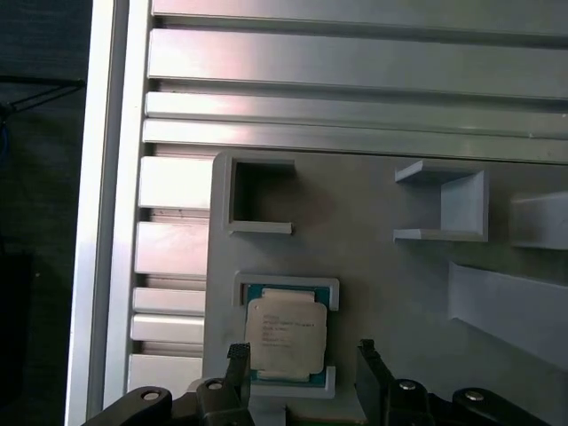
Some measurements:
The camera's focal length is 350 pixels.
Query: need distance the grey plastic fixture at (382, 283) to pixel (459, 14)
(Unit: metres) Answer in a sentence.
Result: The distance of the grey plastic fixture at (382, 283) from pixel (459, 14) is about 0.173 m.
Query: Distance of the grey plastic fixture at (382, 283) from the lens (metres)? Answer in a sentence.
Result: From the viewpoint of this photo, the grey plastic fixture at (382, 283) is 0.204 m away.
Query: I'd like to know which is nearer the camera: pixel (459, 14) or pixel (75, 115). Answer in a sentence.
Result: Measured from the camera, the closer of pixel (459, 14) and pixel (75, 115) is pixel (459, 14).
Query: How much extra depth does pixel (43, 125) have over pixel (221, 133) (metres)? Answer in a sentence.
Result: Along the depth axis, pixel (43, 125) lies beyond pixel (221, 133) by 0.884 m.
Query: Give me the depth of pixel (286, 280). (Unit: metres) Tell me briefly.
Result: The z-distance from the camera to pixel (286, 280) is 0.193 m.
